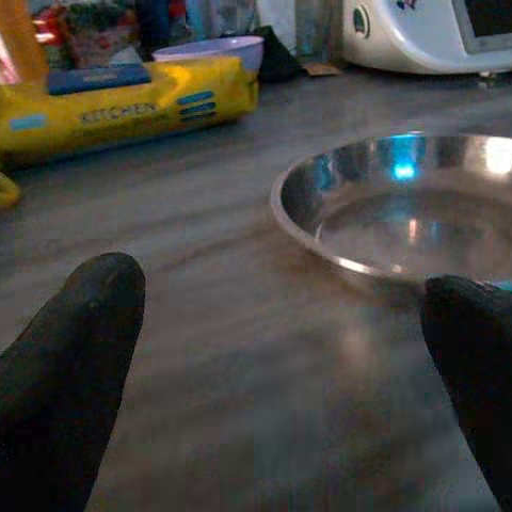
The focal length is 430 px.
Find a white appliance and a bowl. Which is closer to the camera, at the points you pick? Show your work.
White appliance: pixel (411, 36), depth: about 44.8 cm
Bowl: pixel (248, 47), depth: about 49.5 cm
Comparison: 44.8 < 49.5
Answer: white appliance
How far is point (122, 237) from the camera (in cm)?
24.5
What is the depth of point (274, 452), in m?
0.12
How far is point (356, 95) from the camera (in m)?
0.48
